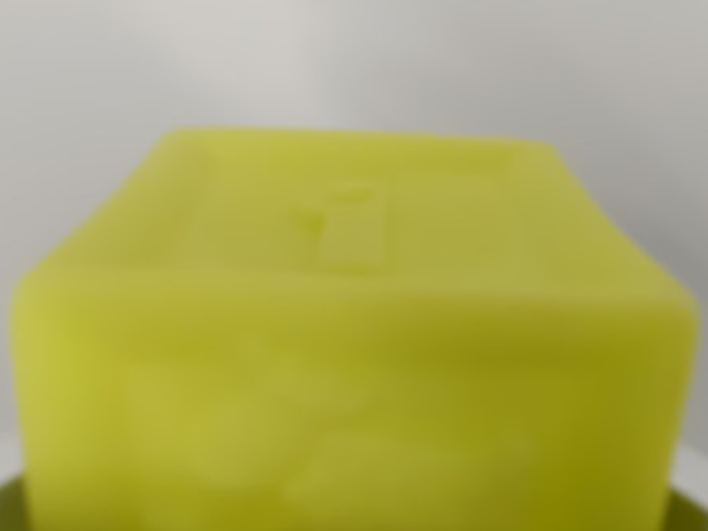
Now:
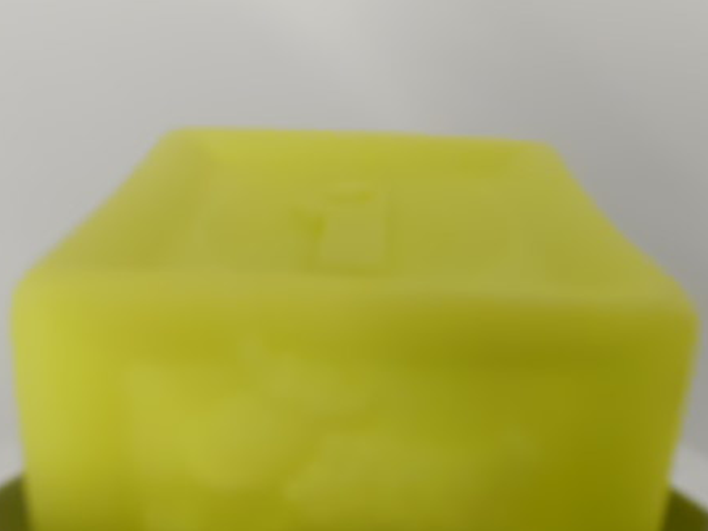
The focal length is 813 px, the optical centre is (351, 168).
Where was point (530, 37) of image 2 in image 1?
[638, 92]
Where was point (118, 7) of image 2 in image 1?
out of view
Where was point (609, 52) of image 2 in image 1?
out of view
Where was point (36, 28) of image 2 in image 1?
out of view
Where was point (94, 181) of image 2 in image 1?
out of view
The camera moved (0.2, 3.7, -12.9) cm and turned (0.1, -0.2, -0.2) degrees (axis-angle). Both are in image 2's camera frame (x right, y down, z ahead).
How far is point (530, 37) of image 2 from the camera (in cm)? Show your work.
Match in image 1: (638, 92)
Lens distortion: small
With the camera's turn undone = (638, 92) rotated by (-0.1, 0.2, 0.2) degrees = (641, 94)
Disparity in x = 641 - 530 = 111 px
Pixels from centre = 641 - 351 = 290 px
Depth = (focal length * move right - pixels from centre * move ahead) / disparity = (813 * 0.2 - 290 * (-12.9)) / 111 = (162.6 - (-3741)) / 111 = 3903.6 / 111 = 35.2 cm
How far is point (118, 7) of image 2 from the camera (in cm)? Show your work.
Match in image 1: out of view, so can't triangulate
Depth by eye: about 34.7 cm
